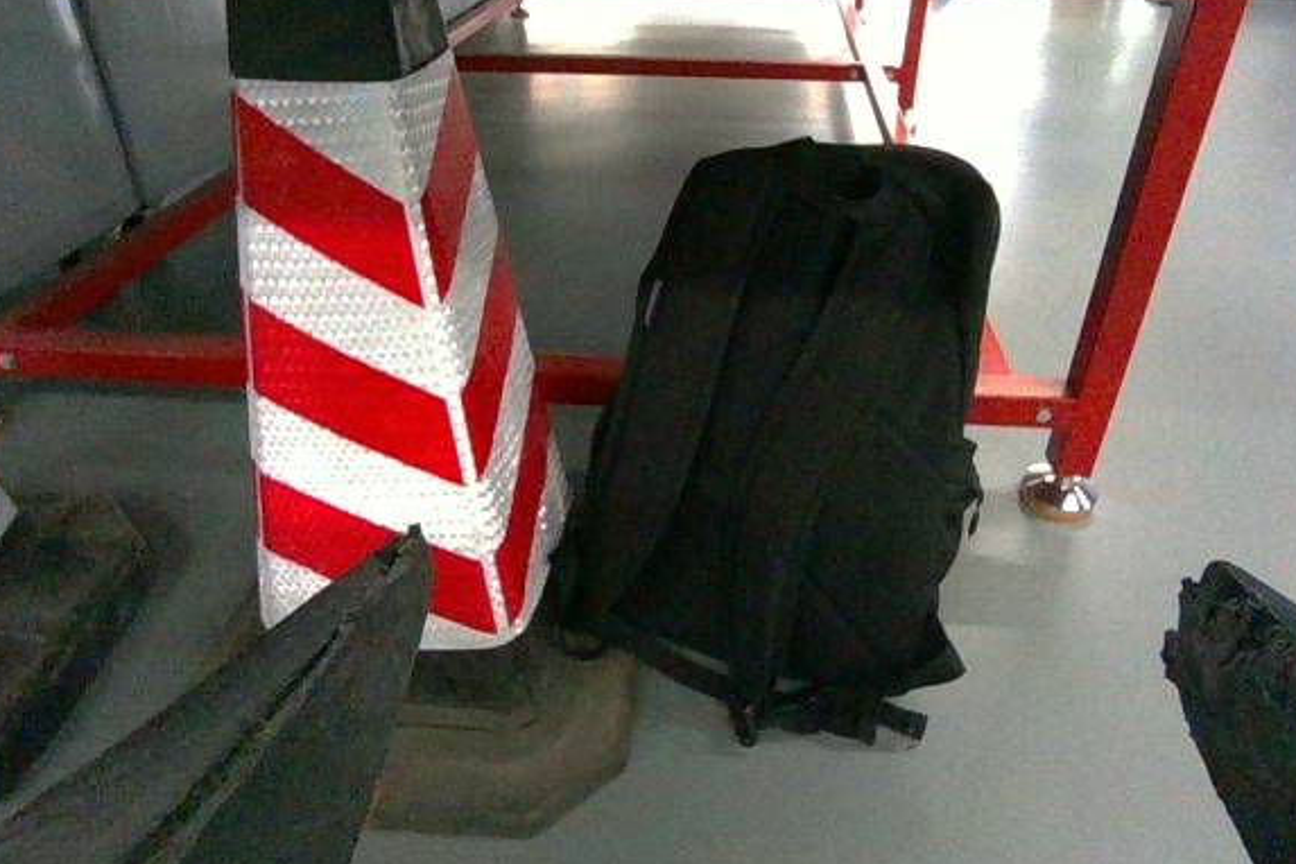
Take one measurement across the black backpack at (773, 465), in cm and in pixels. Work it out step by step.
Actual span ≈ 47.4 cm
Edges: (748, 743), (804, 139)
Apparent span = √((804 − 748)² + (743 − 139)²) = 607 px
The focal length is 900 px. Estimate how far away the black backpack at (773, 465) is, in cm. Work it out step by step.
Depth = focal length × actual span / apparent span = 900 × 47.4 / 607 = 70.3 cm
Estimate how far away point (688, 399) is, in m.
0.670
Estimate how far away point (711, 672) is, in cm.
77.0
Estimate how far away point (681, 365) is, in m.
0.667
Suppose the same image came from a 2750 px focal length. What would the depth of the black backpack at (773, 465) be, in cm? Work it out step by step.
Depth = focal length × actual span / apparent span = 2750 × 47.4 / 607 = 214.7 cm
